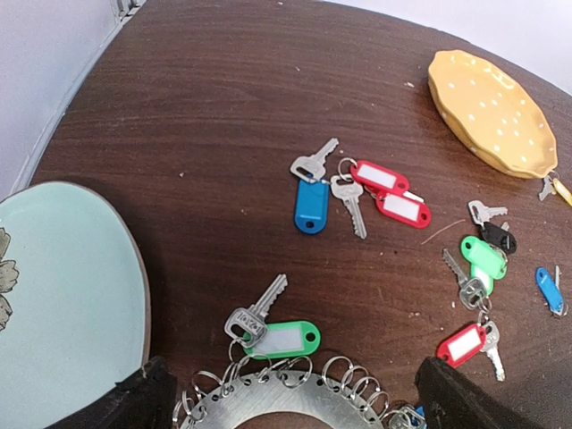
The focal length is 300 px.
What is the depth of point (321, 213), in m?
0.21
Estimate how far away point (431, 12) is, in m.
0.35
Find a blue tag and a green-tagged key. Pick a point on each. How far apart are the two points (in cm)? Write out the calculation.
Blue tag: pixel (310, 218), depth ~ 21.2 cm
Green-tagged key: pixel (289, 339), depth ~ 17.8 cm
Offset across the image ~ 7.7 cm
Depth offset = 21.2 - 17.8 = 3.4 cm
Straight-line distance = sqrt(offset across the image**2 + depth offset**2) = sqrt(7.7**2 + 3.4**2) = 8.4 cm
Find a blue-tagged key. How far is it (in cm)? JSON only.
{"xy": [549, 286], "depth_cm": 21.6}
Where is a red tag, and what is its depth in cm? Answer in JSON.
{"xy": [459, 348], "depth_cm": 18.7}
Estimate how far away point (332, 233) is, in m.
0.21
